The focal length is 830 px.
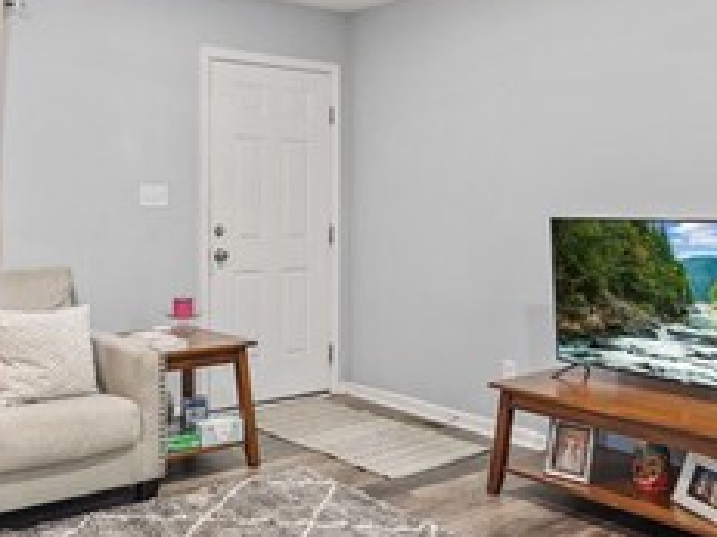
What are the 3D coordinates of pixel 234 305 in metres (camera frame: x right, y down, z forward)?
(-0.78, 0.21, 4.91)

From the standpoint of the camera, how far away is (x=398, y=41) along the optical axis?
510 cm

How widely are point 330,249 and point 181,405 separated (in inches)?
67.3

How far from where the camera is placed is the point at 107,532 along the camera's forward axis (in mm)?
3087

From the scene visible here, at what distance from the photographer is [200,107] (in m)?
4.62

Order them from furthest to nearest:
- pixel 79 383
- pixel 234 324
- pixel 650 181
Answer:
1. pixel 234 324
2. pixel 650 181
3. pixel 79 383

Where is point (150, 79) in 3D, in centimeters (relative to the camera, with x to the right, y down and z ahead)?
(-117, -104, 438)

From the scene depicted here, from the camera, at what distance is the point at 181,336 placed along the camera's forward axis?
3964 millimetres

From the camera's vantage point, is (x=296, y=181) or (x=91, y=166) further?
(x=296, y=181)

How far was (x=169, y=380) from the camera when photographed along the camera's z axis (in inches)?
176

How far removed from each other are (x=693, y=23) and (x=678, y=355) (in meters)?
1.45

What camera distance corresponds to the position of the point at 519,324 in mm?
4552

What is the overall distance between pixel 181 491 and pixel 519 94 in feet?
8.61

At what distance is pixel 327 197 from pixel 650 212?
201 cm

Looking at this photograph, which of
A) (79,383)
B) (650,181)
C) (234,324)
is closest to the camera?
(79,383)

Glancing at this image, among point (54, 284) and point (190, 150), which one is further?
point (190, 150)

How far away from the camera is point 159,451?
11.3 ft

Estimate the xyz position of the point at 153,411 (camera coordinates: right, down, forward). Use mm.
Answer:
(-878, 589, 3409)

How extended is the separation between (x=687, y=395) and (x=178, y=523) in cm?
210

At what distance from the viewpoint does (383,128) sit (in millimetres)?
5214

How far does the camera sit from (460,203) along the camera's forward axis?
4.80 metres

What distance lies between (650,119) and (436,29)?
141cm
